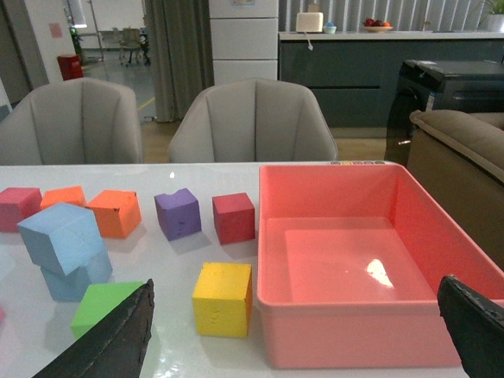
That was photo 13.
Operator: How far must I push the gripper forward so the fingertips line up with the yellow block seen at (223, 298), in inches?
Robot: Close to 7.8 inches.
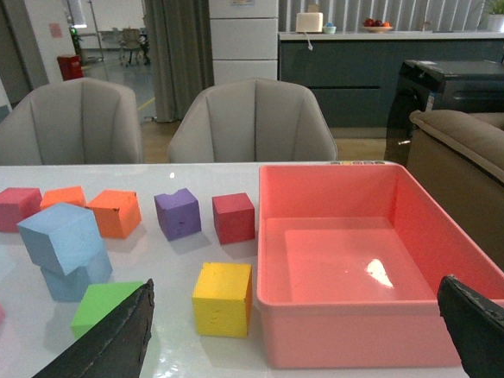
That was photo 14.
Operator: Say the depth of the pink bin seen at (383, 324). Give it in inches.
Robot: Looks like 12.6 inches.
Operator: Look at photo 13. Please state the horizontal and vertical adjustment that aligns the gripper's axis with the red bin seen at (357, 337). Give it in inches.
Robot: Go 3.6 inches to the right and 8.0 inches down.
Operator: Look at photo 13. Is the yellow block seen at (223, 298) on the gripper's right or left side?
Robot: Left, no doubt.
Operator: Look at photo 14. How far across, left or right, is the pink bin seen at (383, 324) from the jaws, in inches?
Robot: 4.4 inches to the right.
